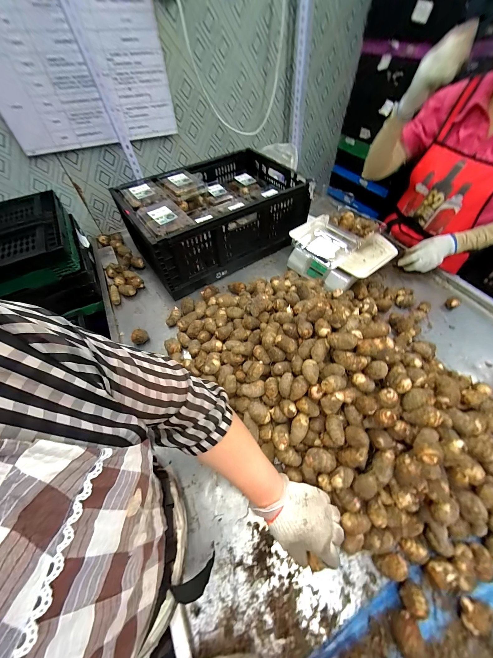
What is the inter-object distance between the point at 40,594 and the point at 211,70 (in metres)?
1.17

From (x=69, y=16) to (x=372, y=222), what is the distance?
0.97 meters

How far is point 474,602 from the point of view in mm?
368

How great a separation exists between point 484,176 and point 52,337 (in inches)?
38.40

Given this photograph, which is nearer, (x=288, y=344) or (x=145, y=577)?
(x=145, y=577)

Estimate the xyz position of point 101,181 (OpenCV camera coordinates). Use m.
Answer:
(-0.560, -0.570, 0.895)

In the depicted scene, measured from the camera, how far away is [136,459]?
0.23 metres

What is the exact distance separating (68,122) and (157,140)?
0.28 m

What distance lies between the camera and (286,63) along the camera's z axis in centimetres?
80.6

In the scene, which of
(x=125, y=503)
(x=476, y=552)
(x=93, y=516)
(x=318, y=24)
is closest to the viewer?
(x=93, y=516)

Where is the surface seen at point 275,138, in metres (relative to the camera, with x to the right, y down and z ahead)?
(0.127, -0.839, 1.021)

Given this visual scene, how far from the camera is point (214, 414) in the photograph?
329 mm

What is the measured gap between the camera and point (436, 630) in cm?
36.0

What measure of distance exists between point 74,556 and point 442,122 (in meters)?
1.14

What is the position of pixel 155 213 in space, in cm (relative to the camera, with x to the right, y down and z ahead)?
(-26.9, -34.4, 68.6)

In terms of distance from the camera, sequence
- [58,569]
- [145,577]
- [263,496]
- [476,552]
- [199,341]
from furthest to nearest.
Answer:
1. [199,341]
2. [476,552]
3. [263,496]
4. [145,577]
5. [58,569]

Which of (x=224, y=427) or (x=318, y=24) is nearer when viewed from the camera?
(x=224, y=427)

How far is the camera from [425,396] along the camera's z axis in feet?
1.39

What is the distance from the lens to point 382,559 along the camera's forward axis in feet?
1.29

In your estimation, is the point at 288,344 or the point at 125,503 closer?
the point at 125,503

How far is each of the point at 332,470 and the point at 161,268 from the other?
0.66 meters

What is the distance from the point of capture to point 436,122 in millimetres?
670

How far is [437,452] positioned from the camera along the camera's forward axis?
37.3cm
